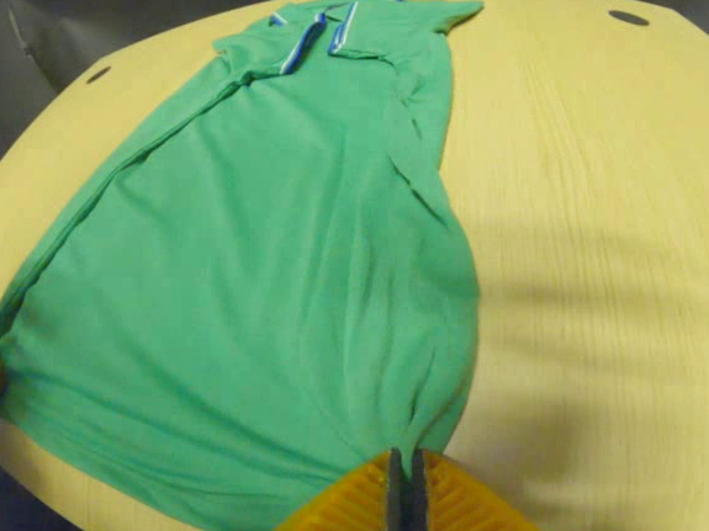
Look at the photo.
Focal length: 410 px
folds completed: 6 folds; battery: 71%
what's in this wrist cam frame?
A green shirt with blue and white trim is laid out on a light wood-look table, with an orange gripper at its lower edge.
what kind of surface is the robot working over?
It's a light wood-grain tabletop with a curved edge.
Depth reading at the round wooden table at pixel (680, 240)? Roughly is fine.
6 in
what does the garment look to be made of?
Soft knit fabric
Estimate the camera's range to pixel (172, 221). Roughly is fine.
9 in
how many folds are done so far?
6 folds have been completed.
